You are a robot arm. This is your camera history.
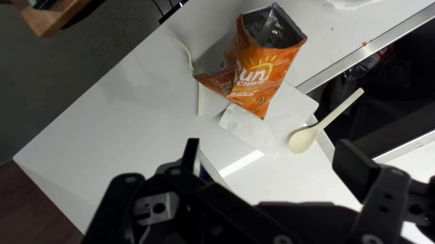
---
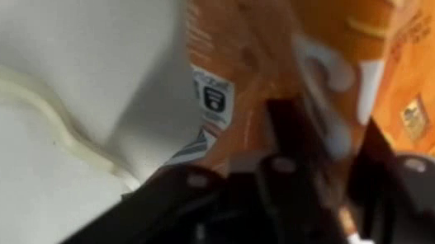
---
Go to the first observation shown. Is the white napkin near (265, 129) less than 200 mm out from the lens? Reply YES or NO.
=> NO
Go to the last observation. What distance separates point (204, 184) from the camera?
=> About 122 mm from the camera.
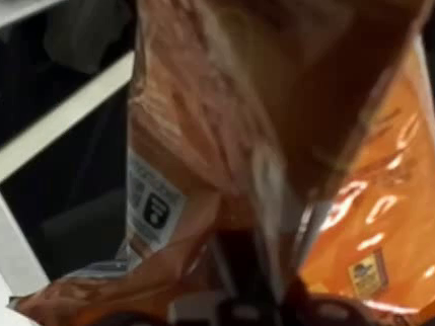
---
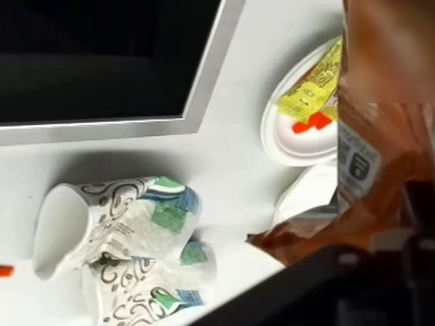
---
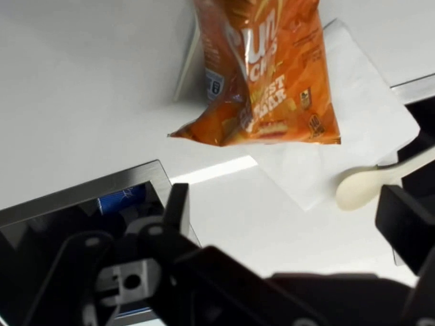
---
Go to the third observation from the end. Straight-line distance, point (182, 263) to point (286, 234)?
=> It's about 32 mm.
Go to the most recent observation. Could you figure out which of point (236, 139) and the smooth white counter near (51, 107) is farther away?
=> The smooth white counter near (51, 107) is the more distant one.
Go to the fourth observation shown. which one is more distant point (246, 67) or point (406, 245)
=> The farther one is point (246, 67).
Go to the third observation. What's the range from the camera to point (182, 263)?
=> Close to 156 mm.
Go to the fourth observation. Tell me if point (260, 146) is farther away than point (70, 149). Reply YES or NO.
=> YES
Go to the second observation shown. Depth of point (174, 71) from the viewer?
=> Depth: 232 mm.
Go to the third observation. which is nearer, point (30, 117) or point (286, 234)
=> Point (286, 234) sits closer.
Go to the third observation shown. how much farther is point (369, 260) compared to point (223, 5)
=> Around 26 mm deeper.
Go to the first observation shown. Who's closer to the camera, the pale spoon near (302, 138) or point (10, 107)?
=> The closer one is the pale spoon near (302, 138).
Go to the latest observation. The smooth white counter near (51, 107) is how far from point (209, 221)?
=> ~177 mm
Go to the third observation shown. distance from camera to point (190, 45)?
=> Estimated at 139 mm.
